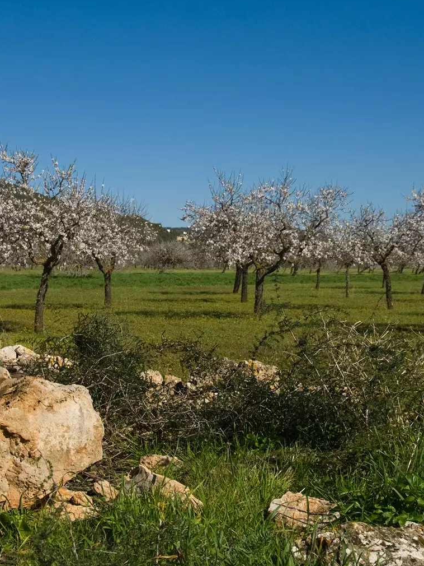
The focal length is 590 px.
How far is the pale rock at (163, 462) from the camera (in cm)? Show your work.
Opposite edges: (140, 464), (177, 457)
Physical span: about 33.9 cm
Span in pixels = sqrt((177 - 140)^2 + (464 - 457)^2) = 38 px
Depth = focal length * physical span / span in pixels = 590 * 33.9 / 38 = 526.3 cm
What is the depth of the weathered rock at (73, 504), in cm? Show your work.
Opposite edges: (51, 505), (93, 506)
Physical span: about 32.2 cm
Span in pixels = sqrt((93 - 51)^2 + (506 - 505)^2) = 42 px
Depth = focal length * physical span / span in pixels = 590 * 32.2 / 42 = 452.3 cm
